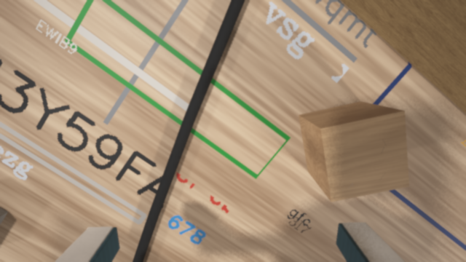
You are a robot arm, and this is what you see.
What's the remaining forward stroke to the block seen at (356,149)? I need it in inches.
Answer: 0.7 in.
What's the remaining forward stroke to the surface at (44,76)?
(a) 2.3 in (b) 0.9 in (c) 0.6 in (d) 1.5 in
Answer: (a)
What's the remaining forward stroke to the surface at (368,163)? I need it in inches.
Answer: 0.7 in.
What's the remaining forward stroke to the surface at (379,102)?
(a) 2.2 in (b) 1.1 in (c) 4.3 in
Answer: (a)
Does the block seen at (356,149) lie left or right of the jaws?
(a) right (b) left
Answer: (a)
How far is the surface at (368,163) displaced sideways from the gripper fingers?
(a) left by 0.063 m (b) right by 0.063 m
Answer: (b)
